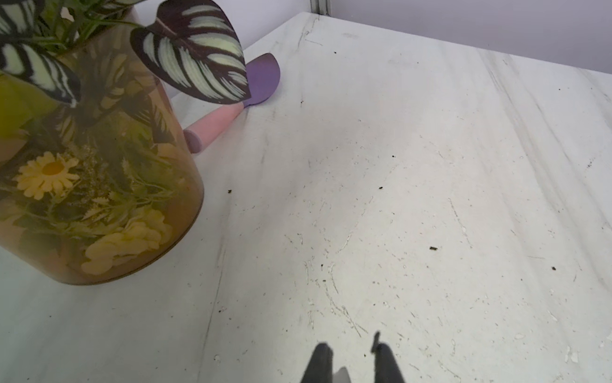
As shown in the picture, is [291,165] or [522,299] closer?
[522,299]

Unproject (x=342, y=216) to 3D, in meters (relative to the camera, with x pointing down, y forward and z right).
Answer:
(0.022, 0.300, 0.036)

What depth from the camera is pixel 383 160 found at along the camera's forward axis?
34.2 centimetres

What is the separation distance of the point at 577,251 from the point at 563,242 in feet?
0.041

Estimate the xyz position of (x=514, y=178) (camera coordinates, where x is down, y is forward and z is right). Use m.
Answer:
(-0.013, 0.300, 0.219)

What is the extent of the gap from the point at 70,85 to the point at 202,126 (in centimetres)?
21.5

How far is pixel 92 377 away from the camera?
0.244m

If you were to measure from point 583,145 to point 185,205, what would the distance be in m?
0.431

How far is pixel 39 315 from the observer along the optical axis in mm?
280

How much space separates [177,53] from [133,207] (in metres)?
0.127

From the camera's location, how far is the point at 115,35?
194mm

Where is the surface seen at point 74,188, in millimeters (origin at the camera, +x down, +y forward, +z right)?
(-3, 226, -143)

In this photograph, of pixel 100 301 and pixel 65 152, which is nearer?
pixel 65 152

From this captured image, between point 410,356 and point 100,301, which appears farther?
point 100,301

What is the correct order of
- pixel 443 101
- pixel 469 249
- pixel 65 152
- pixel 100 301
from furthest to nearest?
1. pixel 443 101
2. pixel 100 301
3. pixel 469 249
4. pixel 65 152

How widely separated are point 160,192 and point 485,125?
1.160 feet

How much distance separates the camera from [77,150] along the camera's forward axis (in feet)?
0.714

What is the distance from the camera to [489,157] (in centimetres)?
32.4

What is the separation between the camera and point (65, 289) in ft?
0.956

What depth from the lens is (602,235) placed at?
246mm

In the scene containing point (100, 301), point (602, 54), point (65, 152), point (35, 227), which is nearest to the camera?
point (65, 152)

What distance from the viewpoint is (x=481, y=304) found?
0.228 metres

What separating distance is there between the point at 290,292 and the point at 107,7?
0.202 m
